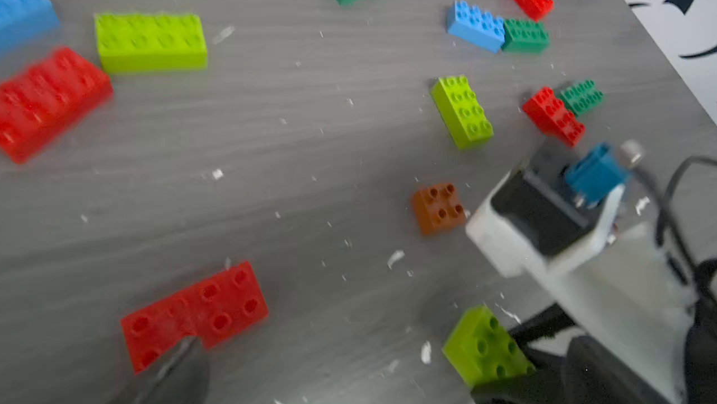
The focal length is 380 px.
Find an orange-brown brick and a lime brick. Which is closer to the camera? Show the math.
Orange-brown brick: pixel (437, 208), depth ≈ 28.1 cm
Lime brick: pixel (139, 42), depth ≈ 25.1 cm
Comparison: 25.1 < 28.1
Closer: lime brick
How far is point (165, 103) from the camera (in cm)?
25.7
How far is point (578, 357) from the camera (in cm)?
8.7
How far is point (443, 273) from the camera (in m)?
0.278
